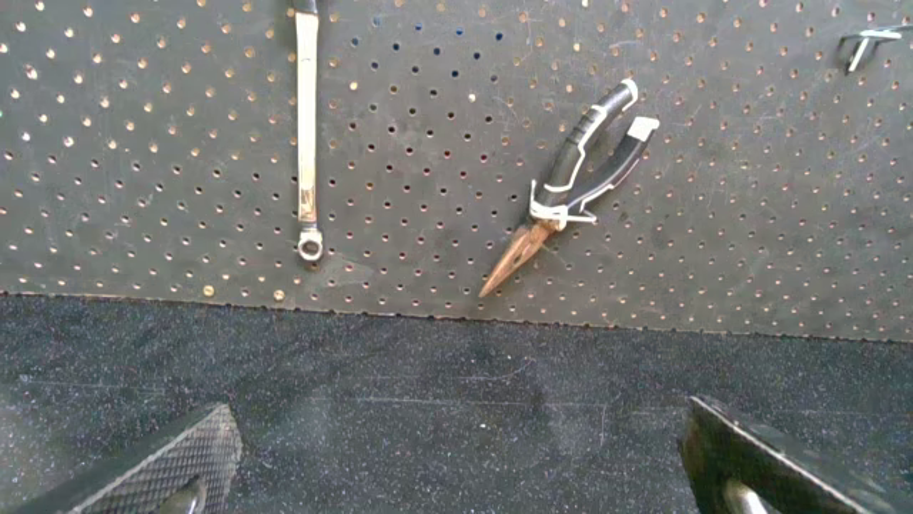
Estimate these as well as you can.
The off-center distance of the wrench from the gripper centerline is 11 cm left.
Horizontally, the pegboard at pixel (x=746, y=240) is offset from the gripper to the right.
The axial distance from the jaws to the pegboard is 27 cm.
